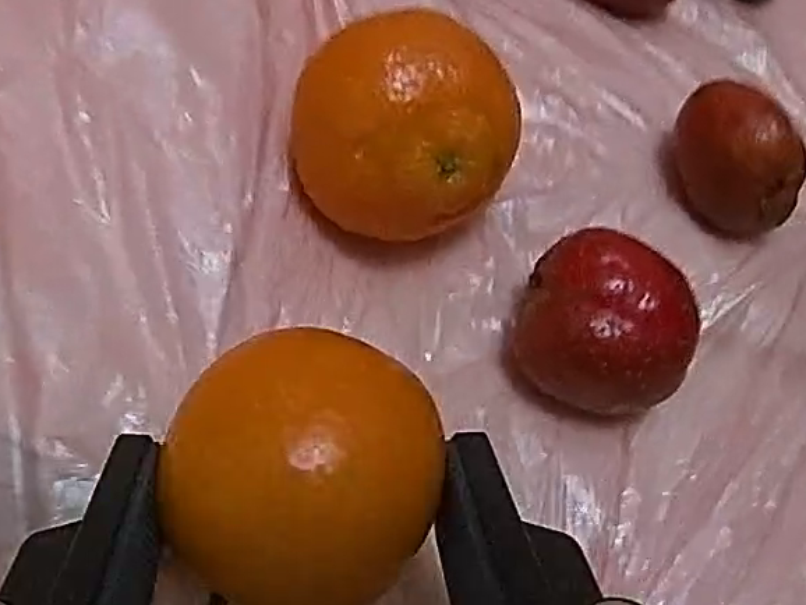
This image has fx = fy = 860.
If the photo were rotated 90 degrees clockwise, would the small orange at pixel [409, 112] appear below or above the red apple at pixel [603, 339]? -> above
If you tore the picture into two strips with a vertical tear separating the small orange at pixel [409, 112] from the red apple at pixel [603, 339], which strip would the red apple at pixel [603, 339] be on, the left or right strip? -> right
